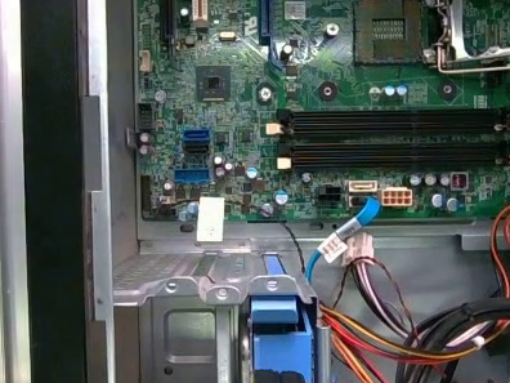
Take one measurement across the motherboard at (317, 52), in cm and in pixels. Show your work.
Physical size ≈ 21.7 cm
Endpoints: (135, 52), (491, 52)
Size in pixels = 491 − 135 = 356 px
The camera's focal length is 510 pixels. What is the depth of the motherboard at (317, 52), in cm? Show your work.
Distance = focal length × physical size ÷ size in pixels = 510 × 21.7 ÷ 356 = 31.1 cm
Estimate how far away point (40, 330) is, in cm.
16.8
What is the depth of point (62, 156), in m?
0.168
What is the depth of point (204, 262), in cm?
26.3
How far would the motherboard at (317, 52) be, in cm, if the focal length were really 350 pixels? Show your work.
Distance = focal length × physical size ÷ size in pixels = 350 × 21.7 ÷ 356 = 21.3 cm
